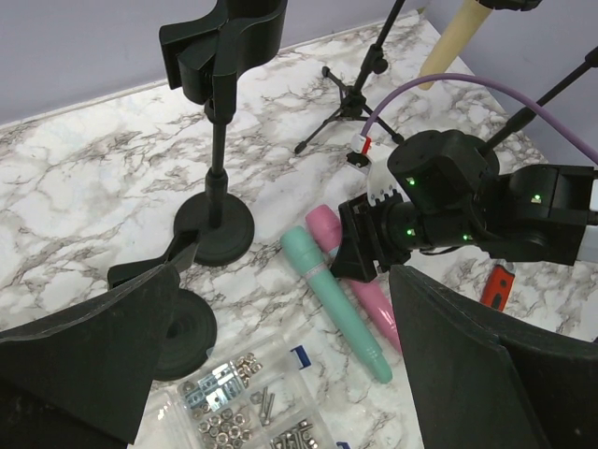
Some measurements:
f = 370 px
> If the robot must leave behind whichever item appears nearer the top of the photo, which of the cream microphone at (x=455, y=46) or the pink microphone at (x=322, y=222) does it take?
The pink microphone.
> Does moving the pink microphone at (x=322, y=222) a short way to the right in the image take it farther from the cream microphone at (x=455, y=46)?
No.
> Tap the cream microphone at (x=455, y=46) on its right side, camera view. Does the cream microphone at (x=455, y=46) end up closer or farther, relative to the pink microphone at (x=322, y=222)?
Closer.
